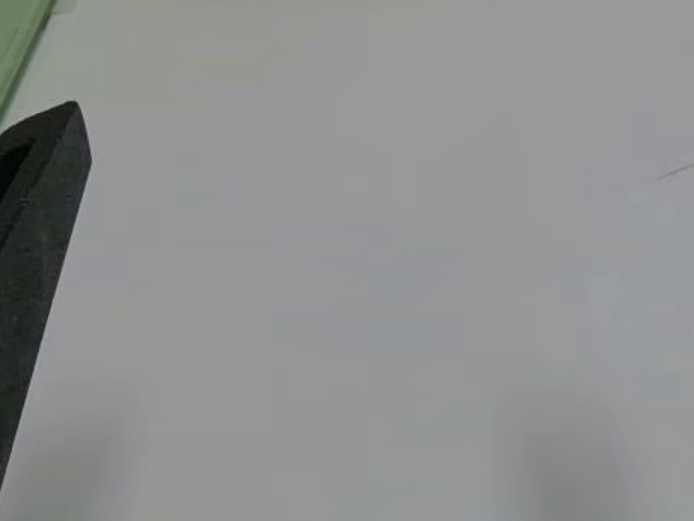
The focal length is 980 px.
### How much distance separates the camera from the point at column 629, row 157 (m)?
0.270 m

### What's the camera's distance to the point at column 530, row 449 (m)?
0.208 m

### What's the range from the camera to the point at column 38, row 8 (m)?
0.325 m

